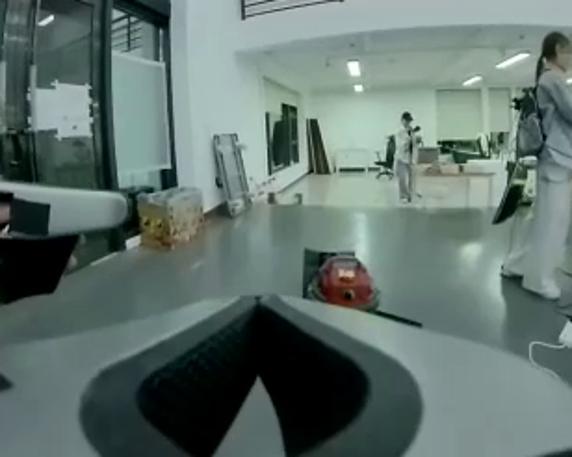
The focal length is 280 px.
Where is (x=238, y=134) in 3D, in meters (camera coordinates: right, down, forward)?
(-0.719, -1.420, 4.063)

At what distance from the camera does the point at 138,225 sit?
268.7cm

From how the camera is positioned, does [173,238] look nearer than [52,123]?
No

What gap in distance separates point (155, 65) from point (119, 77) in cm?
56.8

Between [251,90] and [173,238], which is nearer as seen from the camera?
[173,238]

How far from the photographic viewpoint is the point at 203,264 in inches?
93.01

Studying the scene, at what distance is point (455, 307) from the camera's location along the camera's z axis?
5.414 ft

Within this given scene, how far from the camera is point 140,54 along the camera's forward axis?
2.44 metres

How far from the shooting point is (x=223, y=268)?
2306 mm

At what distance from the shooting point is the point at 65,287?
1843 millimetres

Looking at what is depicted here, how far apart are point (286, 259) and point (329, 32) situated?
9.815ft

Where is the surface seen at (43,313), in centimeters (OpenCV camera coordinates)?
(-156.4, 65.4, 150.9)

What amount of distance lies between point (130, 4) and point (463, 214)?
4.70 m

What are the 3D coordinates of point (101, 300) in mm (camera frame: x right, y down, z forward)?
(-1261, 556, 1757)

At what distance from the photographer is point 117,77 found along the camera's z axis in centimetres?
218.2

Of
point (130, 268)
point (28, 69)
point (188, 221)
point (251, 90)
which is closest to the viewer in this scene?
point (28, 69)

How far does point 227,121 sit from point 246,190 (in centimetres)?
104.4

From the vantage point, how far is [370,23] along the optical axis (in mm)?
2983

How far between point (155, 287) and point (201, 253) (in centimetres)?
64.8

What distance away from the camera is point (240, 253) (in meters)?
2.59

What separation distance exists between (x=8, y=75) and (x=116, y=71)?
44.14 inches

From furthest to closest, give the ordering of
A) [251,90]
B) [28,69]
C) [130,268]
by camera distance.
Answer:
[251,90], [130,268], [28,69]
